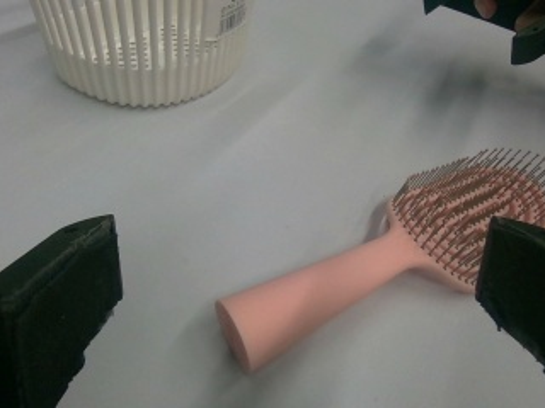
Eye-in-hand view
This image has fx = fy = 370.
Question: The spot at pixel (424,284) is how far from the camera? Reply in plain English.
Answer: The camera sees the spot at pixel (424,284) at a depth of 202 mm.

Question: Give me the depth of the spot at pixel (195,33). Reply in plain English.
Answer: Seen from the camera, the spot at pixel (195,33) lies at a depth of 220 mm.

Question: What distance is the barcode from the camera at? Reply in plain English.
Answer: The barcode lies at roughly 240 mm from the camera.

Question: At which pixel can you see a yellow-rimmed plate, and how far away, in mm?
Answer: I'd need a view that shows the yellow-rimmed plate, and this one doesn't.

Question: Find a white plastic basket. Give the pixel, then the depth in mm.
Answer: (142,51), 213 mm

